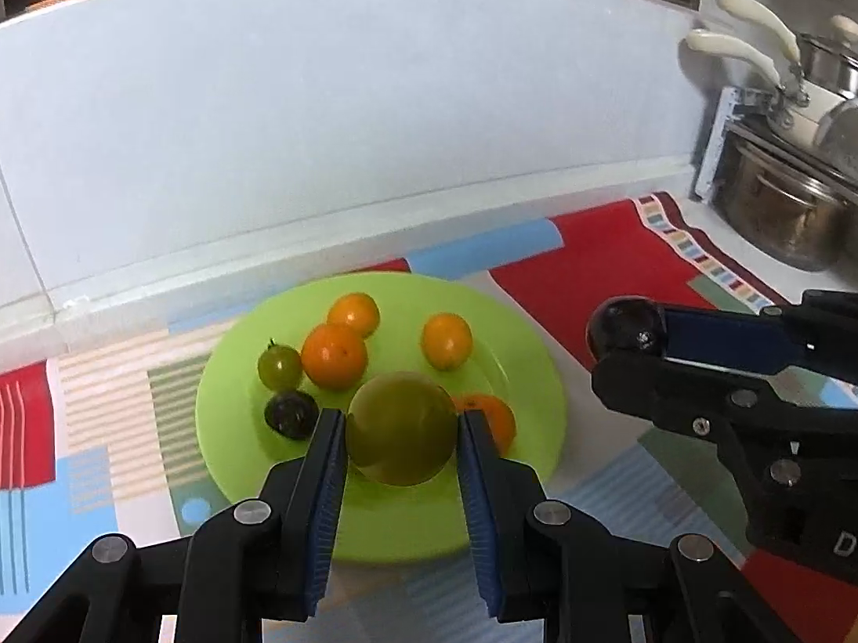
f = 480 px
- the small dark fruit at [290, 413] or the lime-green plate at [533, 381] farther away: The lime-green plate.
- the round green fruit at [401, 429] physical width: 3 centimetres.
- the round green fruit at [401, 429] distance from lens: 11 centimetres.
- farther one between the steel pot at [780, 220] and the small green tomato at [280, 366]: The steel pot.
